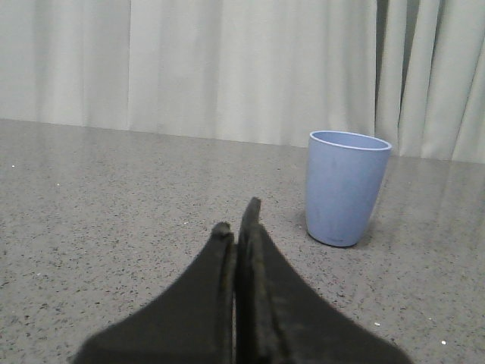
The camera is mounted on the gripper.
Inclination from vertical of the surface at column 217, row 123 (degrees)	2
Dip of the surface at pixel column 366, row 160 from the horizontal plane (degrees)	83
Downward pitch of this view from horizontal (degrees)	19
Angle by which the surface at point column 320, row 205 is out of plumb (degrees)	9
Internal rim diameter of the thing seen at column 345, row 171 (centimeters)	7.3
